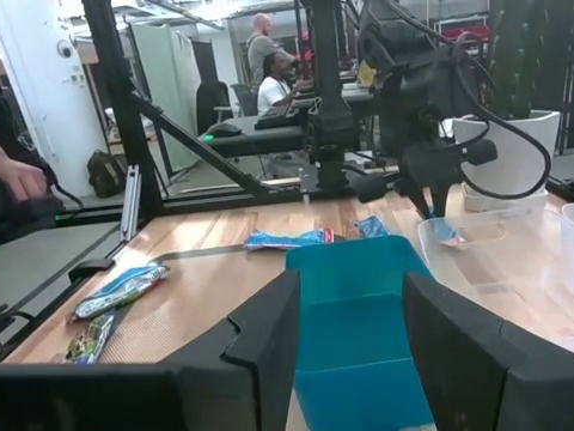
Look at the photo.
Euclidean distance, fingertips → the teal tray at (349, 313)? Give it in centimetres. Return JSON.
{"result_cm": 30.8}
